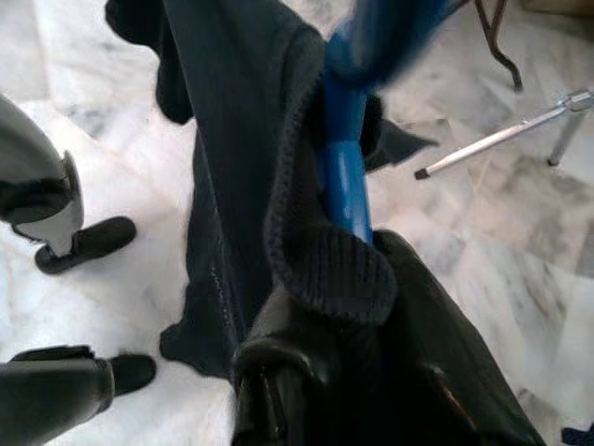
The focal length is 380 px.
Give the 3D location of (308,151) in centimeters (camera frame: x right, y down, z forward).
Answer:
(0.3, -1.4, 8.2)

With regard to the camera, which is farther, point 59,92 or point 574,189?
point 574,189

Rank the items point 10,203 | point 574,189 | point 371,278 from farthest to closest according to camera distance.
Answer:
point 574,189 > point 10,203 > point 371,278

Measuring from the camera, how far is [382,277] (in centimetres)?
6.3

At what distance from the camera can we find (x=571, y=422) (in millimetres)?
884

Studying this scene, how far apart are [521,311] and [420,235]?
12.59 inches

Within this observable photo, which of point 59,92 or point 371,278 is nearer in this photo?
point 371,278

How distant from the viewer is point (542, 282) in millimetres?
984

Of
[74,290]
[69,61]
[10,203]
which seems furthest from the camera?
[69,61]

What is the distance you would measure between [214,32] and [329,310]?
0.372ft

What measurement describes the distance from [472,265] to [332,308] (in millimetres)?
1013

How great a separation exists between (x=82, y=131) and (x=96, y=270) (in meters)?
0.332

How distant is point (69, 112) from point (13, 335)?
495mm

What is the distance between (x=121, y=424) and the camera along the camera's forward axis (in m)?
0.686

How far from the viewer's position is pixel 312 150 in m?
0.083

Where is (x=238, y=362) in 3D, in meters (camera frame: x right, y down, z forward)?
(-0.009, 0.023, 0.058)

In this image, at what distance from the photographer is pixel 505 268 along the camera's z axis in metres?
0.975

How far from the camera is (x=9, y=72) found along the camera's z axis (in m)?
0.870

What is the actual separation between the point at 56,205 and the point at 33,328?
39.4 cm

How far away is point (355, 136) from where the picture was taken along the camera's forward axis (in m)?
0.085

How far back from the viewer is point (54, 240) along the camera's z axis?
1.915 ft

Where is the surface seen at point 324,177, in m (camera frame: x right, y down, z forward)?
(0.006, -0.009, 0.084)

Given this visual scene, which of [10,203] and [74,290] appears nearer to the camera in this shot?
[10,203]
